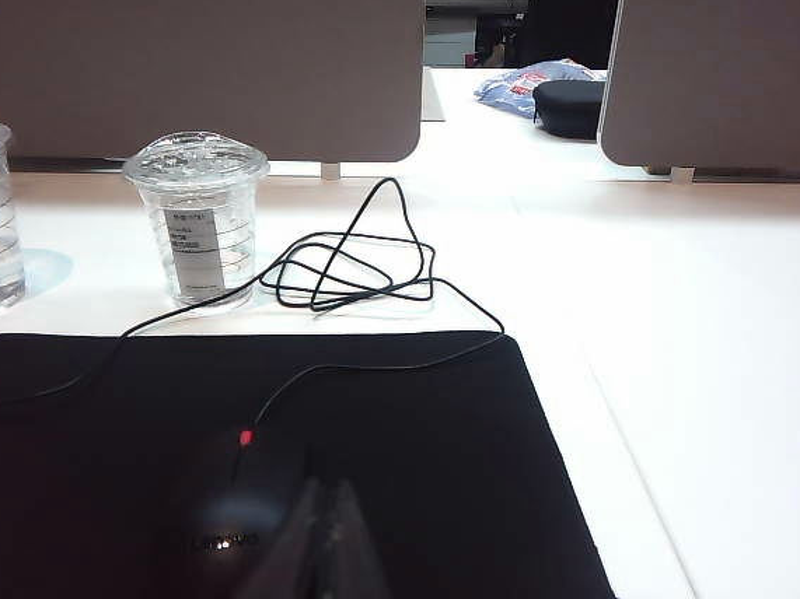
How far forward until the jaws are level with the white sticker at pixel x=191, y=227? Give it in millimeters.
Around 311 millimeters
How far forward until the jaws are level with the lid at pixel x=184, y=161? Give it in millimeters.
Around 344 millimeters
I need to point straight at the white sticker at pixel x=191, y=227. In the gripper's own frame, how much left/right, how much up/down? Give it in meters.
Left 0.131 meters, down 0.122 meters
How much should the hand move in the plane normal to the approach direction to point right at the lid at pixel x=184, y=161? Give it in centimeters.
Left 14.0 centimeters, down 8.9 centimeters
